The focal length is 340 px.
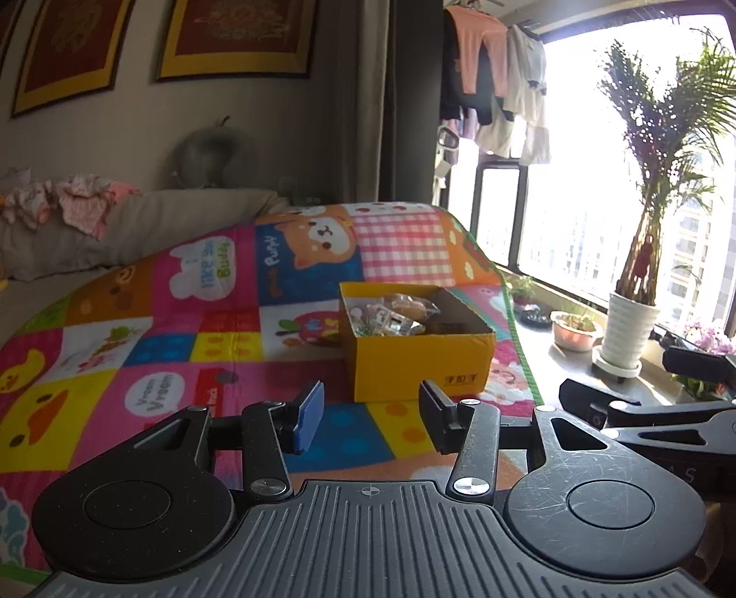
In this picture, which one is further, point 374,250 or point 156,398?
point 374,250

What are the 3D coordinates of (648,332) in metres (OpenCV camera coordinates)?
(1.393, 0.136, 1.295)

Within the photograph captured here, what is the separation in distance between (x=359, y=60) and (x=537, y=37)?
157.7 cm

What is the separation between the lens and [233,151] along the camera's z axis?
1.186m

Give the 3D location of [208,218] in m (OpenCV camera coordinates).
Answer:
(-0.570, -0.306, 1.107)

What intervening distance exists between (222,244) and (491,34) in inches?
75.01

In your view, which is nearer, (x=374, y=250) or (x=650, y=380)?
(x=374, y=250)

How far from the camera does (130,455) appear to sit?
61mm

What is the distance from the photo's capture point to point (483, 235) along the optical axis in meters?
3.329

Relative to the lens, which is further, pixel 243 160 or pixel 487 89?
pixel 487 89

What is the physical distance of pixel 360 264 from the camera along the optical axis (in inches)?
25.65

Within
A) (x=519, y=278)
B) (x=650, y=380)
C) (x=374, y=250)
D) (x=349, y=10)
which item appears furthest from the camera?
(x=519, y=278)

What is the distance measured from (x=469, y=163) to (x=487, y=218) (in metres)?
0.629

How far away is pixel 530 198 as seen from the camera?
8.634ft

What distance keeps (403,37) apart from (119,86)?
124.2cm

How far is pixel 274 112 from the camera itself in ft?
4.109

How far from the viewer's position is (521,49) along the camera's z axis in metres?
1.468

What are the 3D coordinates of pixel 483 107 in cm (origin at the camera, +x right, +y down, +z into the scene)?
(66.5, -114.7, 168.8)

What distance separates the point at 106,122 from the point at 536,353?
8.101 feet

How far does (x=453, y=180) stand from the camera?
359.3cm

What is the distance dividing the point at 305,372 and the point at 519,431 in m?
0.339

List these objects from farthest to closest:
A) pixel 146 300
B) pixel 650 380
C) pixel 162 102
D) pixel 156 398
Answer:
1. pixel 650 380
2. pixel 162 102
3. pixel 146 300
4. pixel 156 398

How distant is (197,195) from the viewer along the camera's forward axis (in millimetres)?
1115
